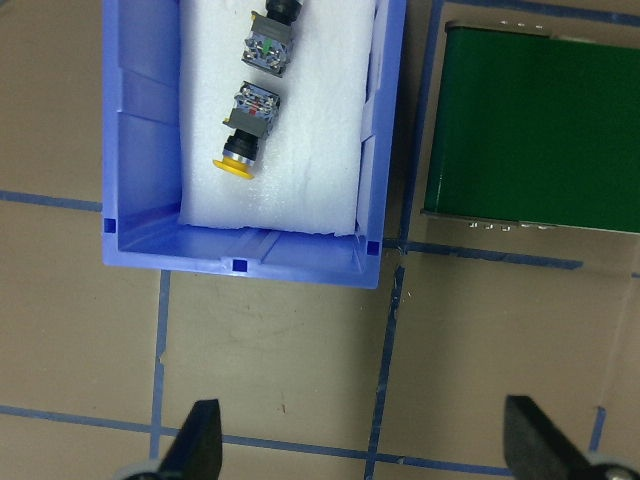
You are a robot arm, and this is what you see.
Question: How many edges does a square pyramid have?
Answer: A square pyramid has eight edges.

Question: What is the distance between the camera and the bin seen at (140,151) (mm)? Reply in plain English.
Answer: Seen from the camera, the bin seen at (140,151) lies at a depth of 359 mm.

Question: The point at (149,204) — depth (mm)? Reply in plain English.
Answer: Along the camera's viewing axis, the point at (149,204) is 380 mm out.

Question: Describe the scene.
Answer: A blue plastic bin lined with white padding holds two push-button switch assemblies, one with a yellow cap. A green rectangular panel lies to the right, and dark gripper fingers show at the bottom edge. Blue tape marks out a grid on the brown surface underneath.

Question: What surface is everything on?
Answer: It is a flat brown surface marked with lines of blue tape.

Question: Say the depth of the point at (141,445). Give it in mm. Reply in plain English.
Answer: The point at (141,445) has a depth from the camera of 514 mm.

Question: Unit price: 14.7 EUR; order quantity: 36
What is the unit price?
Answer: The unit price is 14.7 EUR.

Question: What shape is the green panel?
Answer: Rectangular

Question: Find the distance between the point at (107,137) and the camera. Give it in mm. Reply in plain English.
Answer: Along the camera's viewing axis, the point at (107,137) is 323 mm out.

